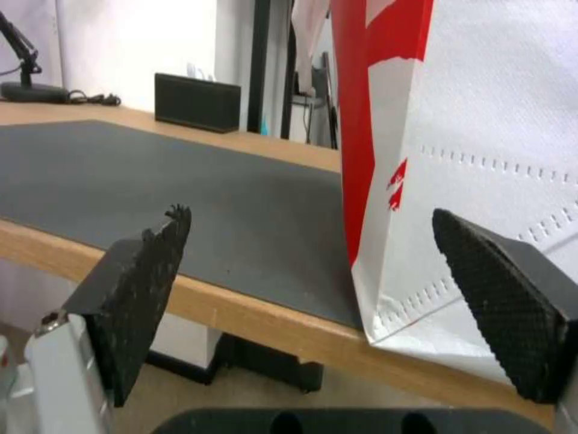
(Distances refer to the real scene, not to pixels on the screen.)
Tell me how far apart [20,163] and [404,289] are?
1.632 feet

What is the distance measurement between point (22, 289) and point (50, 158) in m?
1.101

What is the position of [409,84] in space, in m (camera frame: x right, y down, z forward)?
(0.069, -0.057, 0.167)

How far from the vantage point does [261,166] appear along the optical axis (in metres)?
0.546

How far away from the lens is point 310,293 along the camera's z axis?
248 millimetres

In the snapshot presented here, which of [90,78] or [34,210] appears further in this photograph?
[90,78]

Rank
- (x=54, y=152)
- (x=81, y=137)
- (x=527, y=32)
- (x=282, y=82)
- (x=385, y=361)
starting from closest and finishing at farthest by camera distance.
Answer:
(x=527, y=32) → (x=385, y=361) → (x=54, y=152) → (x=81, y=137) → (x=282, y=82)

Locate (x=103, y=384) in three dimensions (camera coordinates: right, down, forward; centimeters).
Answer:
(-4.9, 3.3, 7.6)

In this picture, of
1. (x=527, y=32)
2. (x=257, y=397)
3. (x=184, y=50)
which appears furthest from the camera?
(x=257, y=397)

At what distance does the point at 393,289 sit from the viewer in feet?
0.635

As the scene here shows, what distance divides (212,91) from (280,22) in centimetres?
67.2

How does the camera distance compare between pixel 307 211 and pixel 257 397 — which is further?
pixel 257 397

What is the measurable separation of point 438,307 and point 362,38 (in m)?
0.142

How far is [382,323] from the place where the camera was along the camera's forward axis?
0.649 ft

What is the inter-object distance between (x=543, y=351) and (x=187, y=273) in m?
0.231

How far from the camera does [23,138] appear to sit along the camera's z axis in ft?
1.616

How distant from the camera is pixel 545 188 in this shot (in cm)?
16.1

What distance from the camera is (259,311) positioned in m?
0.227

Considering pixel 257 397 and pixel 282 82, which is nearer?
pixel 257 397

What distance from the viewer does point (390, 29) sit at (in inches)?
6.85

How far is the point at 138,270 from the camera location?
3.44 inches

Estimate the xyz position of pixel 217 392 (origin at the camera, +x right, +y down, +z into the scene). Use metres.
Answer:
(-0.282, 0.511, 1.130)

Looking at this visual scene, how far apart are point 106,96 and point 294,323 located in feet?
3.362
